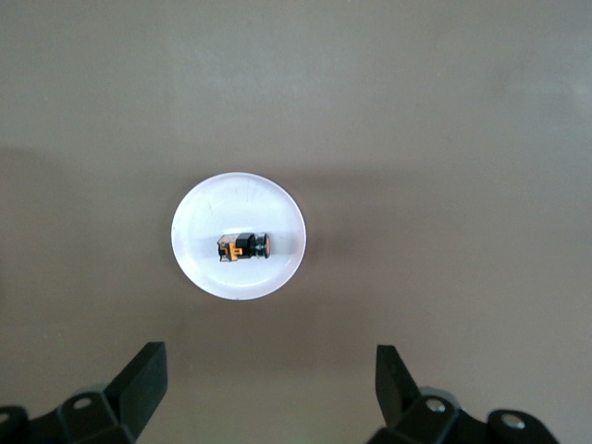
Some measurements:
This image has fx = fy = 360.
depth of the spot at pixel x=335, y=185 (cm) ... 50.2
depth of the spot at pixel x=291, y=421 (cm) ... 60.2
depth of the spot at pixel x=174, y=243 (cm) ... 49.2
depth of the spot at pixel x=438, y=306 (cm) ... 56.3
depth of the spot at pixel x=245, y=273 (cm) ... 52.4
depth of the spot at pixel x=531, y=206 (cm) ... 52.9
